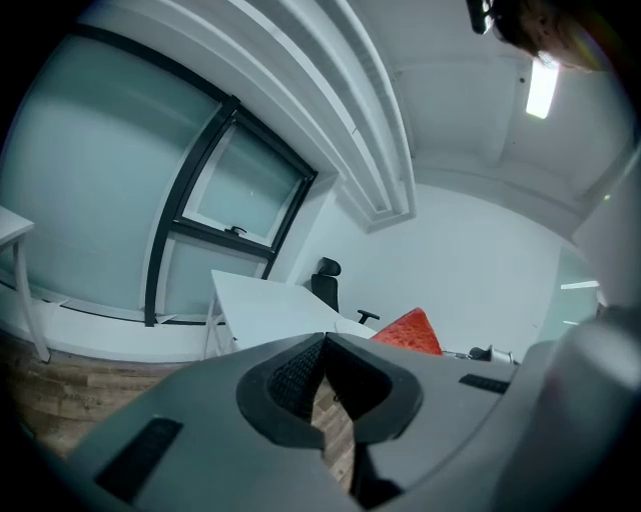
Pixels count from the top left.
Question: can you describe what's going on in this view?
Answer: this is a wide fisheye view of a bright room with white walls, large dark-framed windows and white tables. a black office chair sits behind one of the tables, and something red-orange pokes up near the middle. the grey and black gripper fills the bottom of the view, and part of a person's head shows at the top right.

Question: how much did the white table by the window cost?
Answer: i can't tell the table's price from a photo.

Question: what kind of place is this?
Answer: it looks like an indoor office-style room with white walls and a wood-look floor.

Question: From where this photo was taken, how far away is the point located at 410,333?
Answer: 0.13 m

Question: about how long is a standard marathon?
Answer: about 42.2 kilometers

Question: Less than 0.6 m between the lens and pixel 224,327? Write 1 for yes and 0 for no.
Answer: 0

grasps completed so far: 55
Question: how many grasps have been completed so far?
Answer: 55 grasps have been completed so far.

